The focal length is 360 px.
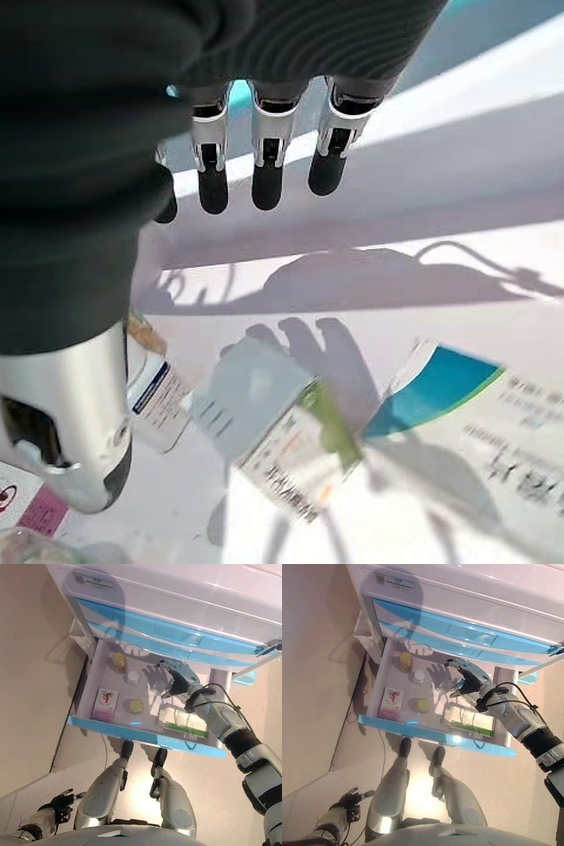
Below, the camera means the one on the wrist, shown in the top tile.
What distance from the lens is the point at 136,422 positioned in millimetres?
181

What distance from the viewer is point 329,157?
4.40 inches

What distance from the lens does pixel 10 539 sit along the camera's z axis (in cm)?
11.1

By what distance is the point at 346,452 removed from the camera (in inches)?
5.78

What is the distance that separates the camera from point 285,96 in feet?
0.30

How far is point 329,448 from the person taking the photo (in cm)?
13.8

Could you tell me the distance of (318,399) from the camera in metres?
0.12

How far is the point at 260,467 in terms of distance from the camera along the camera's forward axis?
11.5 cm

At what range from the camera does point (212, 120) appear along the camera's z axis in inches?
3.84

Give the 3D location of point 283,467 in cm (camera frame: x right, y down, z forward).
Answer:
(0.0, 6.4, 12.3)
